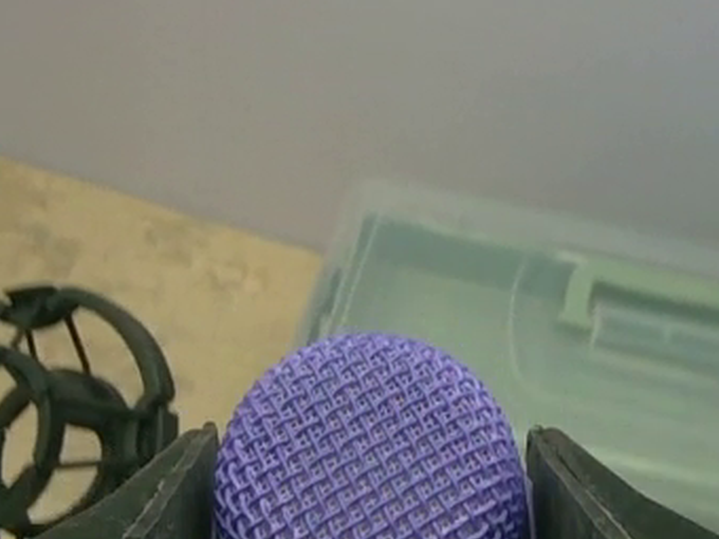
How much distance separates the camera from the purple microphone near (373, 502)? (in centimetres)

Approximately 11.6 cm.

At what distance from the camera does the spot at (123, 153) appear? (in centimetres)

85.6 cm from the camera.

Distance of the box near (707, 383) from the lens? (in centimetres)

About 49.3 cm.

Which has the larger depth value, the spot at (629, 45) or the spot at (223, 142)?

The spot at (223, 142) is further.

For the log: distance between the purple microphone near (373, 502) and the box near (707, 383)? (in centimetres)

42.2 cm or so.

